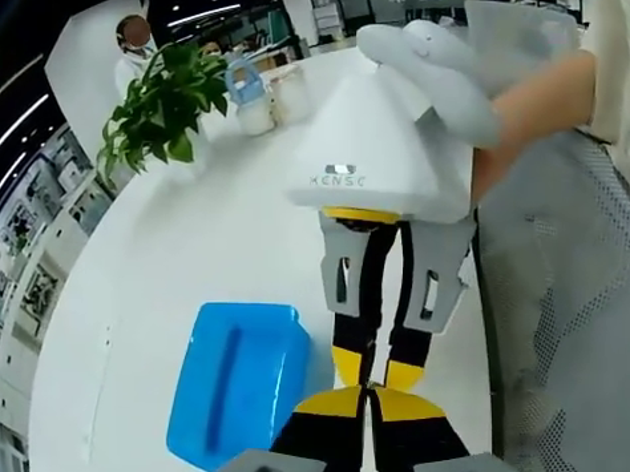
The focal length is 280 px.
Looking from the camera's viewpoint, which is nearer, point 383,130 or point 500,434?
point 383,130

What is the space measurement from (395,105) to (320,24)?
6.380 meters

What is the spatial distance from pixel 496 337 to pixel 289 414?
215mm

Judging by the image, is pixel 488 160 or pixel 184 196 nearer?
pixel 488 160

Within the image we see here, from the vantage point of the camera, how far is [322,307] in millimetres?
292

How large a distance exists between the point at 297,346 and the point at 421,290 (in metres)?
0.149

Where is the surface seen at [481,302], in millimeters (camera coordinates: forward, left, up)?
(229, -158, -64)

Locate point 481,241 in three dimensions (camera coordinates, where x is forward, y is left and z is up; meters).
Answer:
(0.276, -0.187, -0.005)

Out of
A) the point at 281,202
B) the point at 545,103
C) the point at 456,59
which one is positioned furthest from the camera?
the point at 281,202

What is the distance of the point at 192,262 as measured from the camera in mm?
431

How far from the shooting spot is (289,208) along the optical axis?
42.8 cm

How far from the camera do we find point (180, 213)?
1.853ft

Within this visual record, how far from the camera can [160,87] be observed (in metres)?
0.466

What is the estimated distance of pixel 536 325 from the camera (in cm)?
19.3

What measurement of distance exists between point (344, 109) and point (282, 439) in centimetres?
9.9

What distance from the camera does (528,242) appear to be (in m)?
0.216

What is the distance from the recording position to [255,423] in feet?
0.739

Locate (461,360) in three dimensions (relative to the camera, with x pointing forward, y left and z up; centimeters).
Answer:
(20.1, -12.4, -11.0)

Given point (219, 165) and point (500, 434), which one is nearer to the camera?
point (500, 434)

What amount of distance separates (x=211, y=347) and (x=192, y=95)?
50.1cm

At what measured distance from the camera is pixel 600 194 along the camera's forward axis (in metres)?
0.130

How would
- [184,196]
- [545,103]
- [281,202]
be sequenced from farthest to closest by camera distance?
[184,196], [281,202], [545,103]

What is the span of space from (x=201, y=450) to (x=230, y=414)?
2.16 inches
